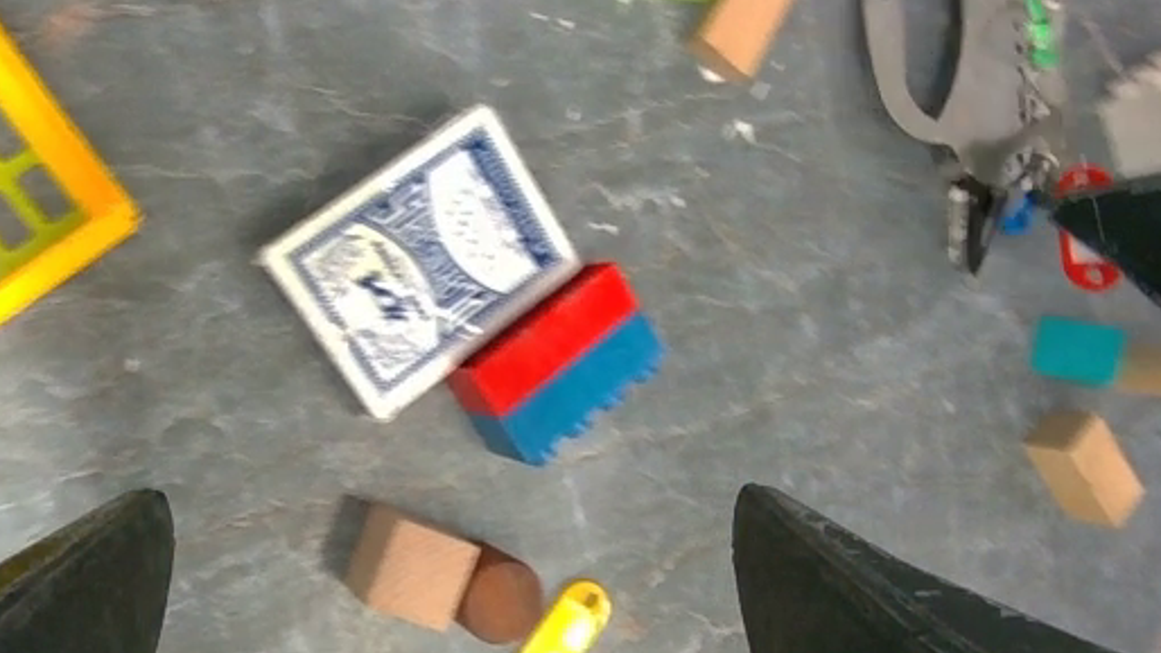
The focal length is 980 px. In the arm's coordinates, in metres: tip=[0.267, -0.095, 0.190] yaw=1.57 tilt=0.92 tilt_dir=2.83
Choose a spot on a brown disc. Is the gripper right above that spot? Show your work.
Brown disc: at (502, 606)
Where the gripper would land: (249, 428)
Offset right in the image ~ 0.076 m
Offset up in the image ~ -0.060 m
Image right, in the arm's axes = (cos(yaw), sin(yaw)) = (cos(1.57), sin(1.57)) = (0.001, 1.000)
Image up, in the arm's axes = (-sin(yaw), cos(yaw)) = (-1.000, 0.001)
Move = offset right * image right + offset up * image up = 0.076 * (0.001, 1.000) + (-0.060) * (-1.000, 0.001) = (0.060, 0.076) m
New position = tip + move = (0.267, -0.095) + (0.060, 0.076) = (0.327, -0.019) m
Distance to move = sqrt(0.060**2 + 0.076**2) = 0.097 m
Lined up (within 0.02 m)? 0.097 >= 0.02, so no
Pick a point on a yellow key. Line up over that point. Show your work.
Yellow key: at (568, 629)
Where the gripper would land: (249, 428)
Offset right in the image ~ 0.114 m
Offset up in the image ~ -0.078 m
Image right, in the arm's axes = (cos(yaw), sin(yaw)) = (cos(1.57), sin(1.57)) = (0.001, 1.000)
Image up, in the arm's axes = (-sin(yaw), cos(yaw)) = (-1.000, 0.001)
Move = offset right * image right + offset up * image up = 0.114 * (0.001, 1.000) + (-0.078) * (-1.000, 0.001) = (0.078, 0.114) m
New position = tip + move = (0.267, -0.095) + (0.078, 0.114) = (0.345, 0.019) m
Distance to move = sqrt(0.078**2 + 0.114**2) = 0.138 m
Lined up before moving (within 0.02 m)? 0.138 >= 0.02, so no
